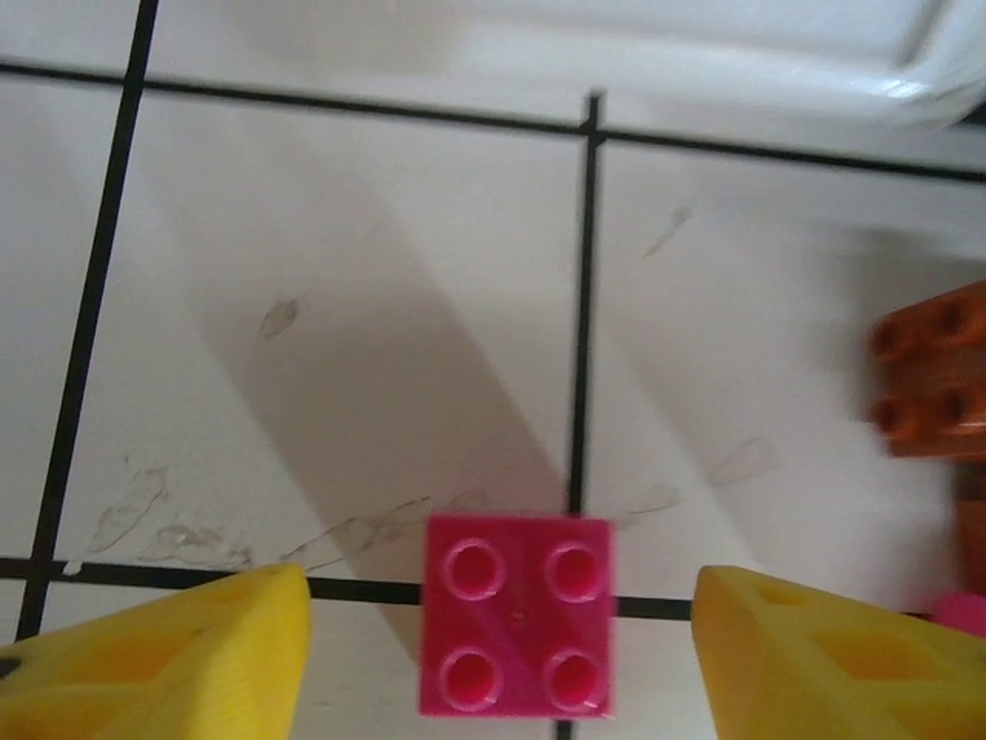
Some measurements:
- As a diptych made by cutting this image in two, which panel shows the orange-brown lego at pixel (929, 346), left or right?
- right
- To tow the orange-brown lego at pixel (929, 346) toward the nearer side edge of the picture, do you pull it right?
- yes
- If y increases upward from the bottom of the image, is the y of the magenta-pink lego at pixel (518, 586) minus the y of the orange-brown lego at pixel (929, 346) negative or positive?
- negative
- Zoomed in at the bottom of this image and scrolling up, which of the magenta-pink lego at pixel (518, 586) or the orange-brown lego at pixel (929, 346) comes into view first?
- the magenta-pink lego
